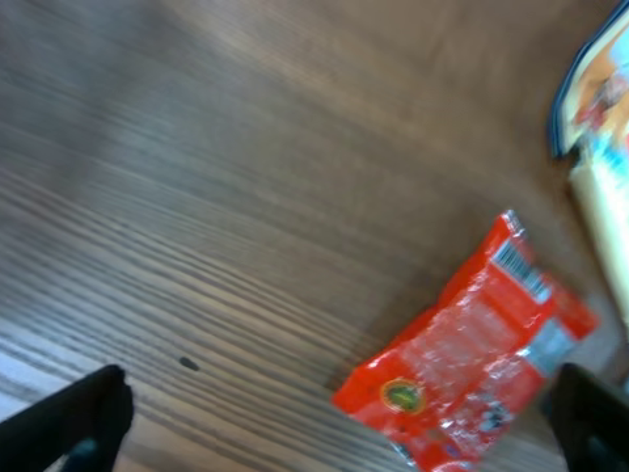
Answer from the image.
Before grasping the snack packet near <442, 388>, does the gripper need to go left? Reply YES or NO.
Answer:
NO.
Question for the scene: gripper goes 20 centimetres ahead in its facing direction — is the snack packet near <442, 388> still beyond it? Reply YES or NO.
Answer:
NO.
